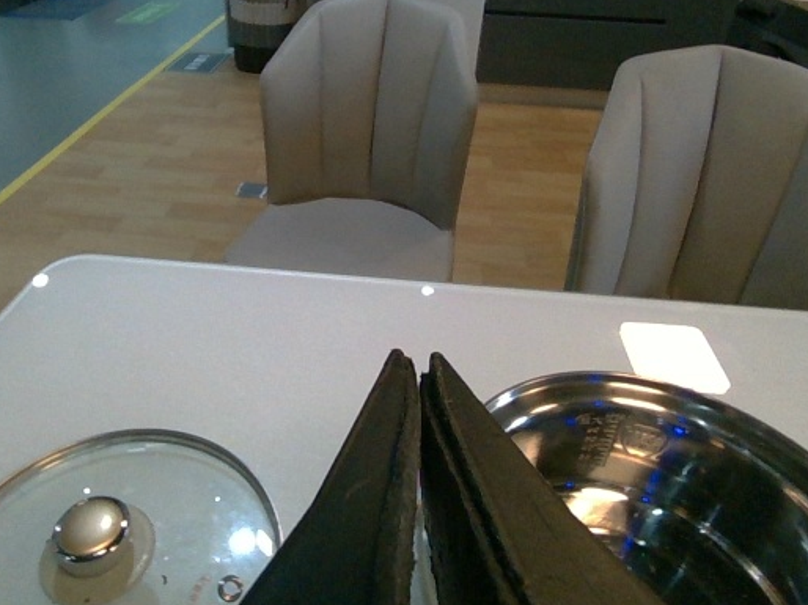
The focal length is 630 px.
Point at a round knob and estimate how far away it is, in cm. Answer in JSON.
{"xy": [88, 533], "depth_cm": 37.9}
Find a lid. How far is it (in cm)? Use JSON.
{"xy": [131, 517], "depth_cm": 41.0}
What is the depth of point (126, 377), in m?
0.598
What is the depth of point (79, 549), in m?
0.372
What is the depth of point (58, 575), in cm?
37.9
